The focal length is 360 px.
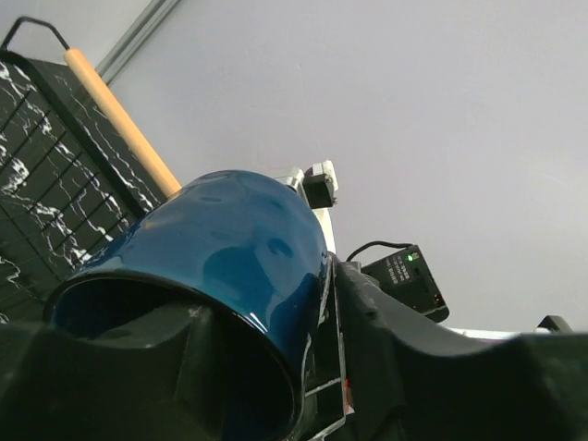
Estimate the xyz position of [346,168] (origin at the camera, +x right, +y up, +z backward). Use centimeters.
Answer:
(10.2, 10.1, -70.4)

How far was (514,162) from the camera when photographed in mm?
637

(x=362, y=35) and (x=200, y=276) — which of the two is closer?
(x=200, y=276)

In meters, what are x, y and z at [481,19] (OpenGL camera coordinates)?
(0.310, 0.332, -0.592)

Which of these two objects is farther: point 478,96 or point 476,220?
point 476,220

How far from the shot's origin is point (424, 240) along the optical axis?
708 millimetres

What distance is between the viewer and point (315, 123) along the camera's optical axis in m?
0.694

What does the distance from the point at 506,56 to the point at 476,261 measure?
367mm

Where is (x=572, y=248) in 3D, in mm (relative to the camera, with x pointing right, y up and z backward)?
(513, -51, -654)

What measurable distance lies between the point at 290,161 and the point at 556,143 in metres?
0.472

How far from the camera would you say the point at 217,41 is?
0.692 meters

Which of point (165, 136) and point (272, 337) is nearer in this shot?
point (272, 337)

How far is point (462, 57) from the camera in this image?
0.613 meters

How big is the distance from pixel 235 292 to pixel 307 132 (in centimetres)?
63.2

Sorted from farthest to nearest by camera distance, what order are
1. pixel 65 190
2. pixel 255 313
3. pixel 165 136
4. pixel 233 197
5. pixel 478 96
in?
pixel 165 136
pixel 478 96
pixel 65 190
pixel 233 197
pixel 255 313

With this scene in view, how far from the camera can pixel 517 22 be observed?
0.582 metres

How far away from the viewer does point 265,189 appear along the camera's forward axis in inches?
5.93

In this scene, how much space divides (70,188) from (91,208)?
0.128 ft

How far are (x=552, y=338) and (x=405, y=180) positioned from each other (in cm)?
68.4

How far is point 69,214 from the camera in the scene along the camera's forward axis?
48.6cm

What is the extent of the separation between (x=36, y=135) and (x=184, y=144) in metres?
0.284

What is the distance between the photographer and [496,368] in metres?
0.032

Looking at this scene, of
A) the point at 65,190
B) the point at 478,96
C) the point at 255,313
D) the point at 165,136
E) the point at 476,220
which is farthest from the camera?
the point at 165,136
